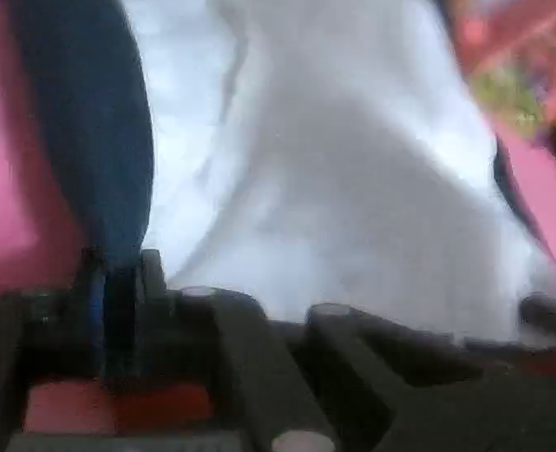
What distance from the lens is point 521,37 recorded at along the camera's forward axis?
2.551 ft

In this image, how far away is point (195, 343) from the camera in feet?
0.322

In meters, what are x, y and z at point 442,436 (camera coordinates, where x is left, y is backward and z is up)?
(-0.020, -0.067, -0.025)

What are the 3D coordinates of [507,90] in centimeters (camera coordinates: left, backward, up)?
(-33.5, -82.2, 17.6)

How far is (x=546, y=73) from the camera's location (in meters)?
0.813

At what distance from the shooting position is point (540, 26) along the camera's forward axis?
76.3cm

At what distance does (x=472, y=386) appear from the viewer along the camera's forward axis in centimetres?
7.7

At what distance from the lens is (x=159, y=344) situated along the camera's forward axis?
0.098 metres

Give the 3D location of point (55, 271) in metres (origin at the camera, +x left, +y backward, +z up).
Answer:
(0.060, -0.161, -0.013)

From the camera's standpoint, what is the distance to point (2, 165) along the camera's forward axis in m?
0.172

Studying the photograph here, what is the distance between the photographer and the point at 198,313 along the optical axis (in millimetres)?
104

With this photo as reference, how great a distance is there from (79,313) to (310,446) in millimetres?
51

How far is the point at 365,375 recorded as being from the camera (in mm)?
80
